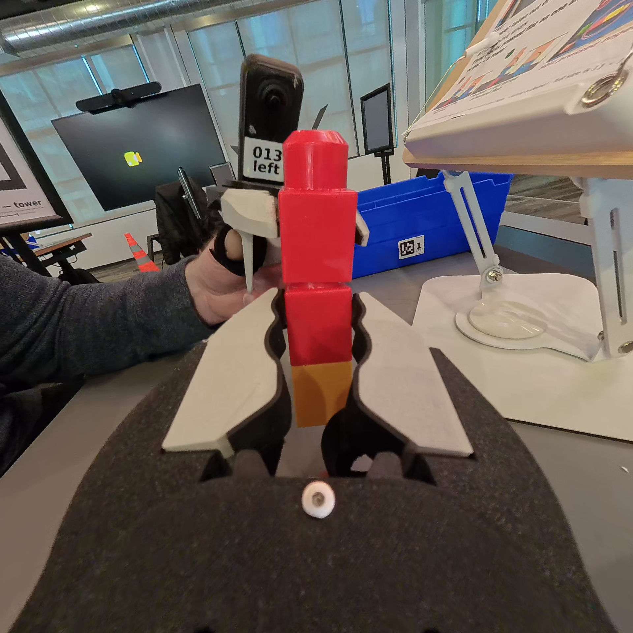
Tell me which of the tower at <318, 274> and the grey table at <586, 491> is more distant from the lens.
The grey table
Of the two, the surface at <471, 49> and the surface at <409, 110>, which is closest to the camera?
The surface at <471, 49>
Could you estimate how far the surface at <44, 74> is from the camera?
3697 millimetres
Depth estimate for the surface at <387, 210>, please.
375 millimetres
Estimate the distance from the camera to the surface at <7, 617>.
148 millimetres
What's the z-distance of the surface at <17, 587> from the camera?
159 millimetres
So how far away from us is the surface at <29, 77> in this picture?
3688 millimetres
